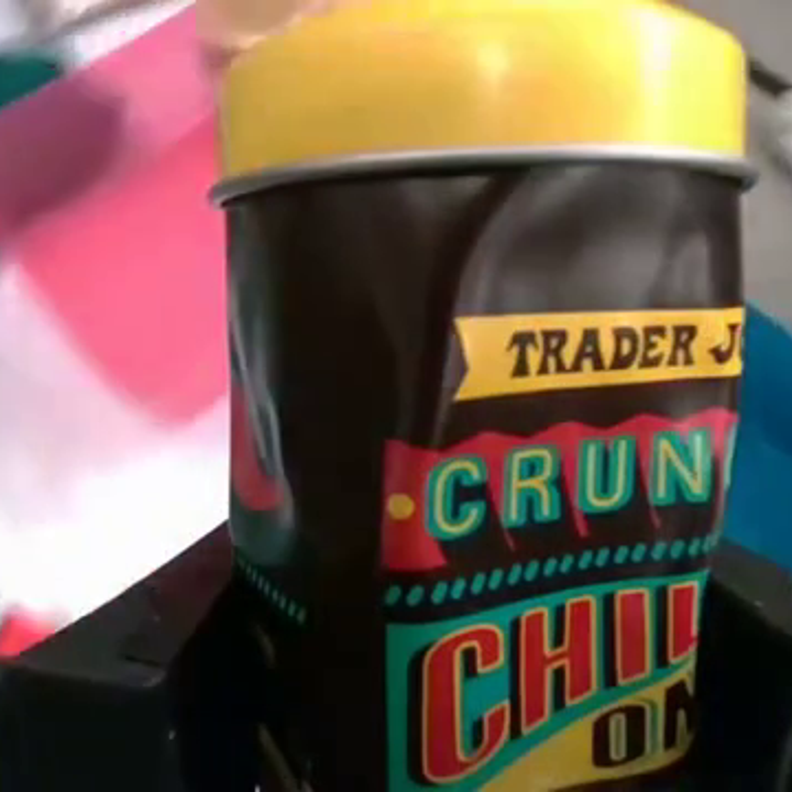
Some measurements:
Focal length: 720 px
**Question:** What's the vertical misalignment between the gripper heading and the yellow-lidded jar at pixel (x=487, y=397), seen in the wrist cam in inches?
**Answer:** That's 1.4 inches up, gripper frame.

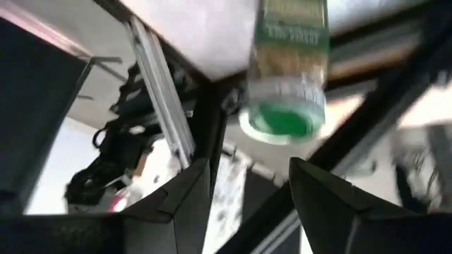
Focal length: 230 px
**Question:** What's the vertical misalignment between the gripper heading and the small green-lidded spice jar at pixel (x=287, y=67), seen in the wrist cam in inches?
**Answer:** That's 1.7 inches up, gripper frame.

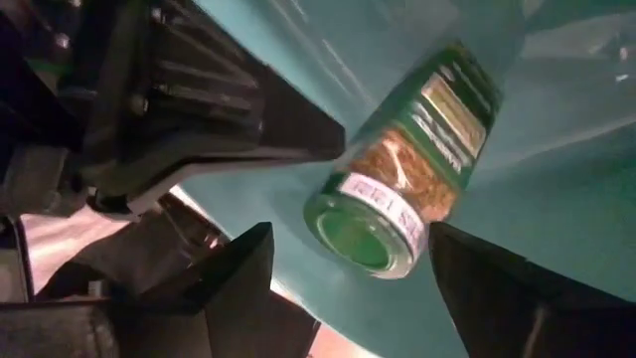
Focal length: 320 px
**Question:** What's the vertical misalignment between the gripper heading and the green-lidded jar at pixel (x=403, y=189), seen in the wrist cam in inches?
**Answer:** That's 0.7 inches up, gripper frame.

